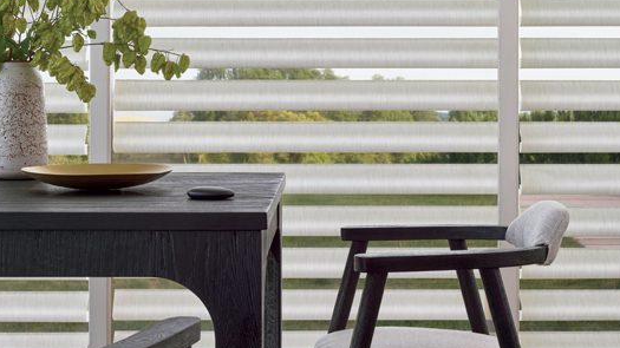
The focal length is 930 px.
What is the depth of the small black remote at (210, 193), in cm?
160.1
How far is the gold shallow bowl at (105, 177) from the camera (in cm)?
173.0
